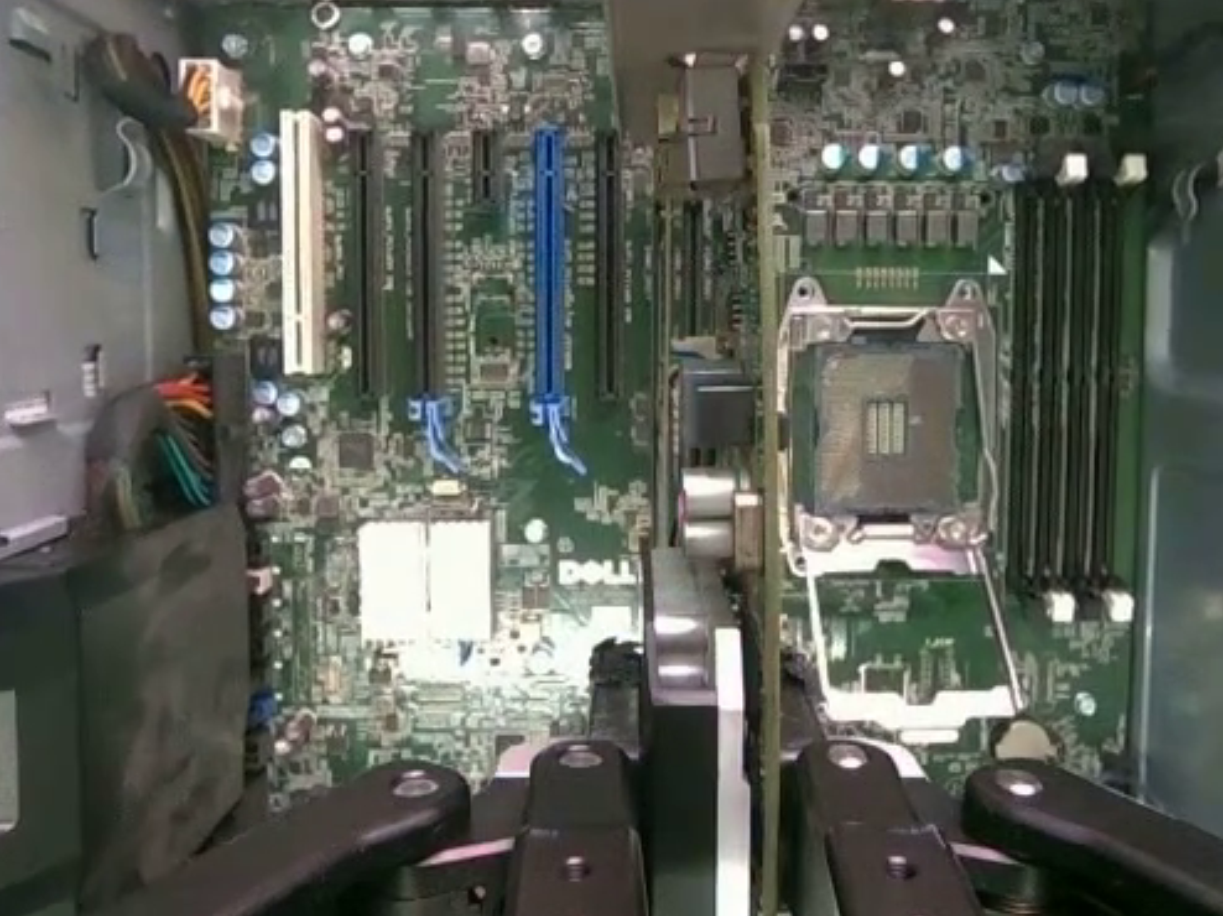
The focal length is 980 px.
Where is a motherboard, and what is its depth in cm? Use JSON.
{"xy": [491, 325], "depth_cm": 33.2}
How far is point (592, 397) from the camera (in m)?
0.333
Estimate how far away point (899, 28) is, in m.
0.330
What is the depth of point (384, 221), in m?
0.328
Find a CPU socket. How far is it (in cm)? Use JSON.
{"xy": [887, 387], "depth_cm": 33.5}
